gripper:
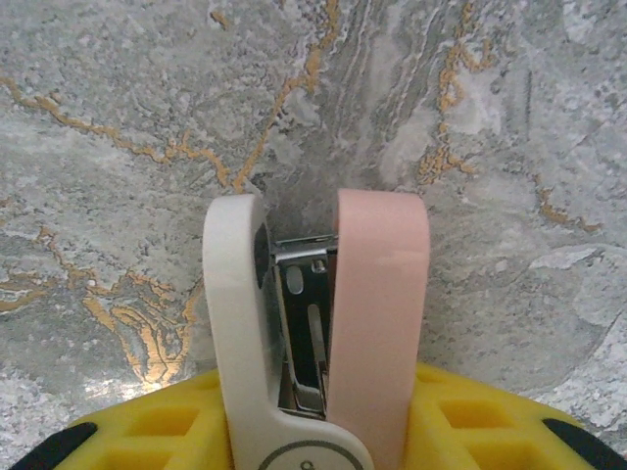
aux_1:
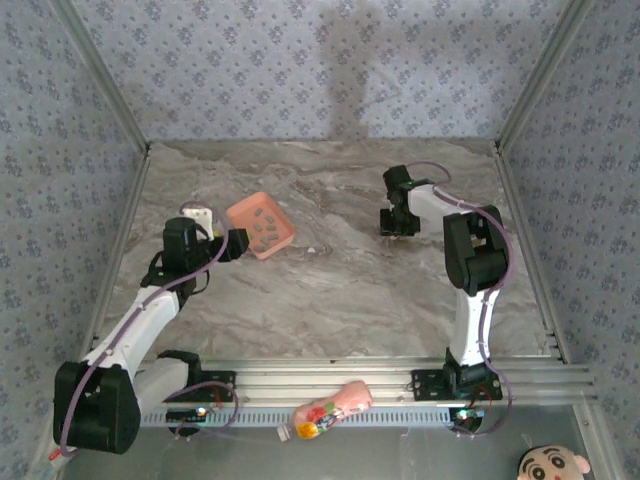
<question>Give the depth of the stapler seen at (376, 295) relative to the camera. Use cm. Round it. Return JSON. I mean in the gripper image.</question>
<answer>{"estimate_cm": 6}</answer>
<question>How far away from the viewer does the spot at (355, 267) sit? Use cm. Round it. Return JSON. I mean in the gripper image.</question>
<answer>{"estimate_cm": 6}</answer>
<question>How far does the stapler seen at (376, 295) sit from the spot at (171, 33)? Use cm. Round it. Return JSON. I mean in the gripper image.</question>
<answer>{"estimate_cm": 7}</answer>
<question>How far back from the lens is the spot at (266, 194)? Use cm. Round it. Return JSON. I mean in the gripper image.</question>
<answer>{"estimate_cm": 9}</answer>
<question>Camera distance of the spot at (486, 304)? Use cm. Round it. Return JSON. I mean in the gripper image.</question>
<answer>{"estimate_cm": 9}</answer>
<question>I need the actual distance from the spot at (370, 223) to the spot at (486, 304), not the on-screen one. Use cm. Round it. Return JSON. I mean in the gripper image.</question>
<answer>{"estimate_cm": 4}</answer>
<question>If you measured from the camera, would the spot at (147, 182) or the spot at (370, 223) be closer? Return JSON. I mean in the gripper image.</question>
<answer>{"estimate": "spot at (370, 223)"}</answer>
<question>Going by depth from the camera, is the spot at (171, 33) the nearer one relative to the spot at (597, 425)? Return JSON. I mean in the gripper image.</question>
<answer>{"estimate": true}</answer>
